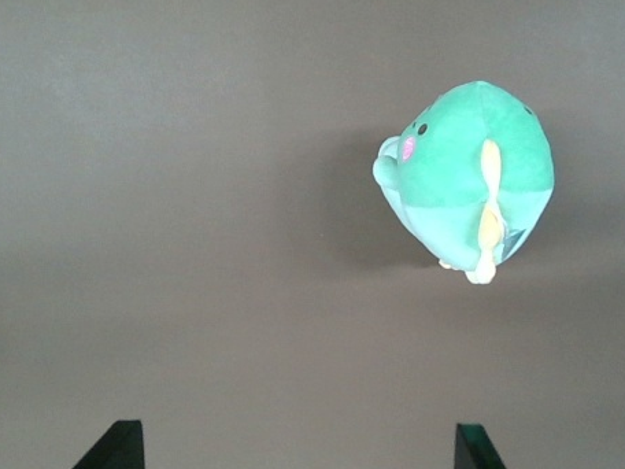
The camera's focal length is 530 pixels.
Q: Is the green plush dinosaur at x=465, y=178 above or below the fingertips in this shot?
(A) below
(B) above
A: B
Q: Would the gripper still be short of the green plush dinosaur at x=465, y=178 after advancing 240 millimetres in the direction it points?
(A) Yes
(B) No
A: B
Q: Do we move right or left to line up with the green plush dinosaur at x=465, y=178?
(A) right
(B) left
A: A
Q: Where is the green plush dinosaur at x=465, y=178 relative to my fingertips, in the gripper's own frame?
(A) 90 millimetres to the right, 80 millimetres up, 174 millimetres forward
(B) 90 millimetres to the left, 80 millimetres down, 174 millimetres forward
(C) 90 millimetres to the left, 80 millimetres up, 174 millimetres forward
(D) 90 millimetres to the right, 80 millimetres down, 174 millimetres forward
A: A
